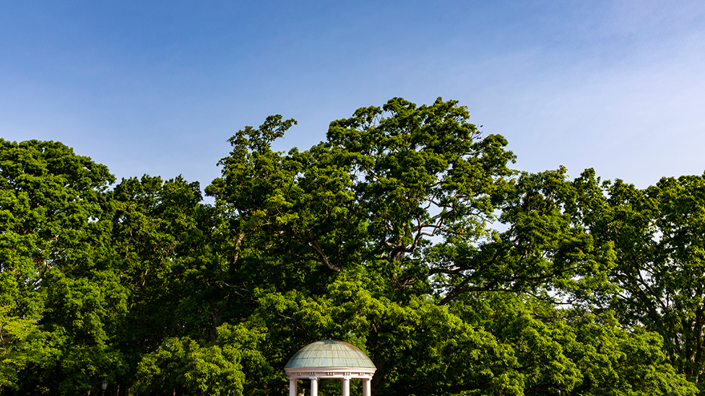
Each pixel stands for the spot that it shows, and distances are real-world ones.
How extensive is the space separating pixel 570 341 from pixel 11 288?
90.3 feet

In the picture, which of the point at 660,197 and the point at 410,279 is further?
the point at 660,197

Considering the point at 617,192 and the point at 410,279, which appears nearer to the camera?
the point at 410,279

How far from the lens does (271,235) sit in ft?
87.0

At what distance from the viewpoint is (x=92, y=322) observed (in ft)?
97.2

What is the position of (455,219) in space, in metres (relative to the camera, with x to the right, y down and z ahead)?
(4.86, 1.03, 25.81)

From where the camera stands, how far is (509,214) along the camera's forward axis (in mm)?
25687

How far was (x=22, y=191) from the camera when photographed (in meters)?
30.7

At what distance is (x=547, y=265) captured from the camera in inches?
956

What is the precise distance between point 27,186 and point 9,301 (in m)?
7.05

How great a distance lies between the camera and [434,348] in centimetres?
2190

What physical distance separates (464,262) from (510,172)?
16.3 feet

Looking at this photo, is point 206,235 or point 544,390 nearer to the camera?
point 544,390

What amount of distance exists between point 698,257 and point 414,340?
62.0ft

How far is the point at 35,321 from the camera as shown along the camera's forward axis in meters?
29.5

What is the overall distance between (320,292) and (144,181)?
19.6 meters

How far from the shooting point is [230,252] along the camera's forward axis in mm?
32449

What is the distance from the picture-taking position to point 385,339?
23006 mm

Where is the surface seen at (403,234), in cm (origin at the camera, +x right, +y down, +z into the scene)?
(247, 179, 2653)

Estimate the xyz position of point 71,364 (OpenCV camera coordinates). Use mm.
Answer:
(-15130, 8974, 28966)

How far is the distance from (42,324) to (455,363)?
22760 mm
